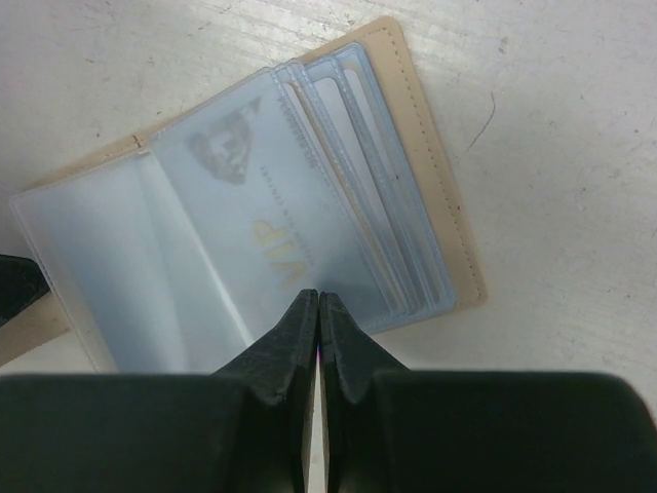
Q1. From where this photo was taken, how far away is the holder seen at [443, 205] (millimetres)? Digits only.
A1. 158

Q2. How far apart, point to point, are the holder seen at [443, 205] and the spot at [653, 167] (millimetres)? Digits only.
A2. 68

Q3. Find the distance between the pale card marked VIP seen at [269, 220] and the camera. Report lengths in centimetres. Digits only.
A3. 16.3

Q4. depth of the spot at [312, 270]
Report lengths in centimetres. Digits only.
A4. 16.5

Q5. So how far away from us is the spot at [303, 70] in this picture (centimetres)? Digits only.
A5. 14.9

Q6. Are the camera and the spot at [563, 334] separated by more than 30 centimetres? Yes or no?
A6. no

